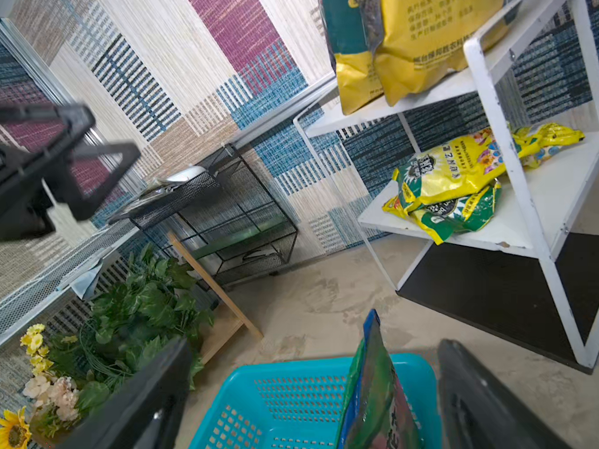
Input: How far sideways, vertically and forward or back is the basket bag near (376,405) from the tool tip? (Unit: inches) Roughly is fine.
Output: right by 2 inches, down by 6 inches, forward by 3 inches
